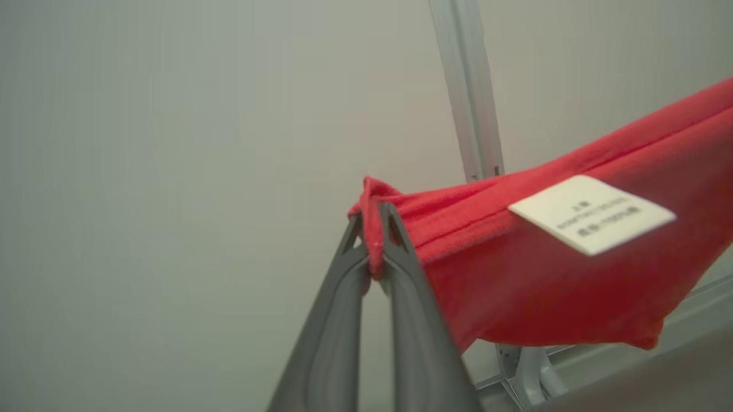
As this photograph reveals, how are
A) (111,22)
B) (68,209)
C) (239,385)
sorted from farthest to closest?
(239,385) → (68,209) → (111,22)

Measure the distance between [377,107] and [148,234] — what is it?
1.283ft

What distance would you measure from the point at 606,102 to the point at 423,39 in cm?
31.4

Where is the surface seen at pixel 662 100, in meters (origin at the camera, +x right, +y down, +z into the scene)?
(0.487, -0.157, 0.432)

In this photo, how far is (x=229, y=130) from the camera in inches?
14.97

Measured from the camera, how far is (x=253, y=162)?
39.5cm

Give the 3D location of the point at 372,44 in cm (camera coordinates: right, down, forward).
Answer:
(0.8, -20.2, 36.8)

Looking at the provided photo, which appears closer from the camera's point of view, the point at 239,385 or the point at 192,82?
the point at 192,82

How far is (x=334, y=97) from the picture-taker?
0.381m

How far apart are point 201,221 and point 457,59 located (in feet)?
1.440

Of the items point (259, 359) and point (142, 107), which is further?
point (259, 359)

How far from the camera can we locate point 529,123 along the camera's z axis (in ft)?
1.398

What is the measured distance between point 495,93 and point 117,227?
598 mm

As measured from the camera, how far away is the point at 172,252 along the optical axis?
419mm

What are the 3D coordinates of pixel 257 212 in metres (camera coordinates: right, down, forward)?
(-0.163, 0.024, 0.414)

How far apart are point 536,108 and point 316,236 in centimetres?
39.2

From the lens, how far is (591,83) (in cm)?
41.7

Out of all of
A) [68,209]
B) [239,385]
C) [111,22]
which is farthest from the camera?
[239,385]

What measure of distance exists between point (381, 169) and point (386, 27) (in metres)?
0.190

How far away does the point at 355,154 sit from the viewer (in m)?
0.404

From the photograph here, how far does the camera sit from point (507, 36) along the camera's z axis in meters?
0.388

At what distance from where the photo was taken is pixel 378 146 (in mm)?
404
